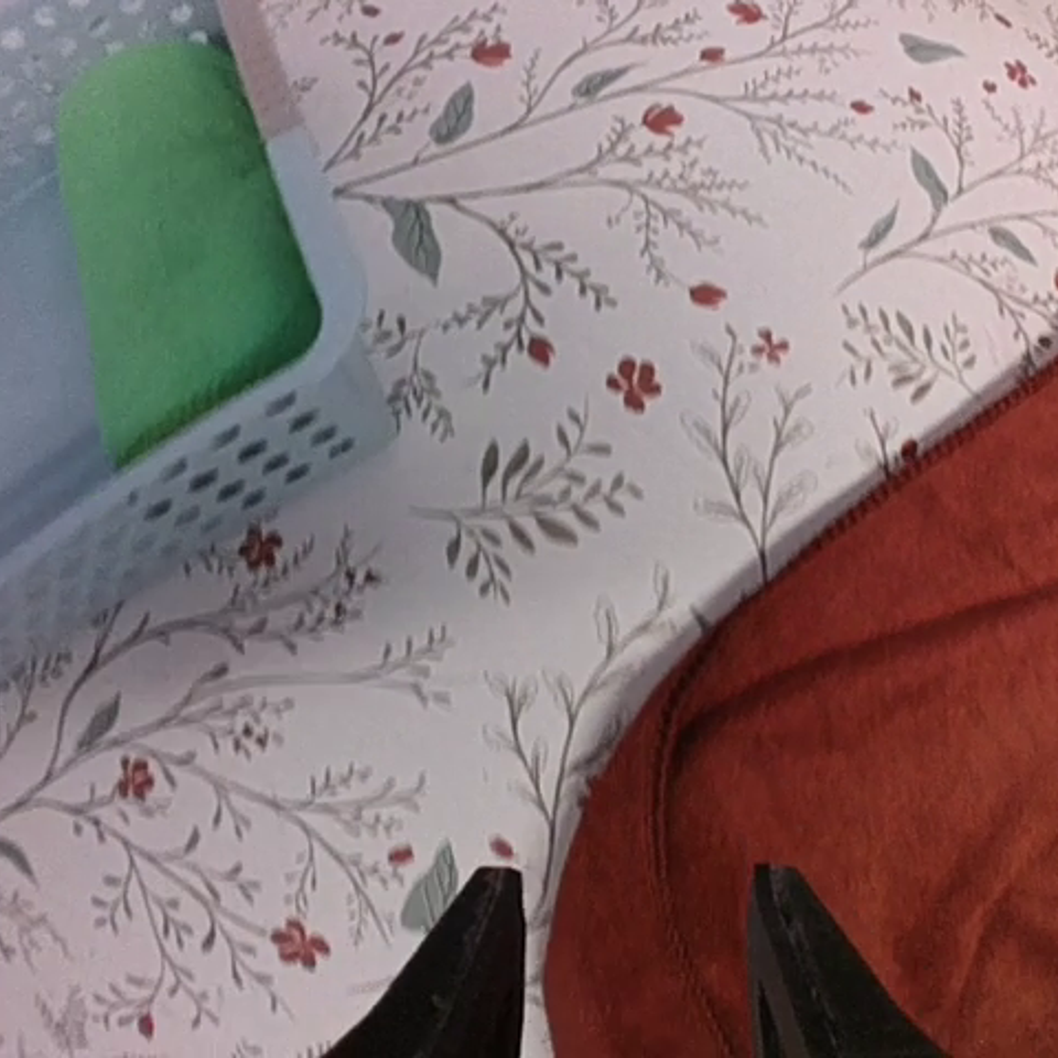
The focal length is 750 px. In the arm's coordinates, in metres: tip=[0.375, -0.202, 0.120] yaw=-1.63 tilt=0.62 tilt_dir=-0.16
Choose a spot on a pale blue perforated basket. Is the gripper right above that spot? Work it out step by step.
Pale blue perforated basket: at (51, 534)
Spot straight below the gripper: (607, 769)
Error right in the picture: about -0.126 m
Error up in the picture: about 0.054 m
Picture right, in the arm's axes = (cos(yaw), sin(yaw)) = (cos(-1.63), sin(-1.63)) = (-0.059, -0.998)
Picture up, in the arm's axes = (-sin(yaw), cos(yaw)) = (0.998, -0.059)
Move = error right * picture right + error up * picture up = -0.126 * (-0.059, -0.998) + 0.054 * (0.998, -0.059) = (0.061, 0.123) m
Goal = tip + move = (0.375, -0.202) + (0.061, 0.123) = (0.436, -0.079) m
Length of the move = sqrt(0.061^2 + 0.123^2) = 0.137 m
Lined up (within 0.02 m)? 0.137 >= 0.02, so no
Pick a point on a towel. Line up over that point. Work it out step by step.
Towel: at (1030, 715)
Spot straight below the gripper: (607, 769)
Error right in the picture: about 0.137 m
Error up in the picture: about 0.009 m
Picture right, in the arm's axes = (cos(yaw), sin(yaw)) = (cos(-1.63), sin(-1.63)) = (-0.059, -0.998)
Picture up, in the arm's axes = (-sin(yaw), cos(yaw)) = (0.998, -0.059)
Move = error right * picture right + error up * picture up = 0.137 * (-0.059, -0.998) + 0.009 * (0.998, -0.059) = (0.001, -0.137) m
Goal = tip + move = (0.375, -0.202) + (0.001, -0.137) = (0.376, -0.339) m
Length of the move = sqrt(0.001^2 + (-0.137)^2) = 0.137 m
Lined up already (within 0.02 m)? 0.137 >= 0.02, so no
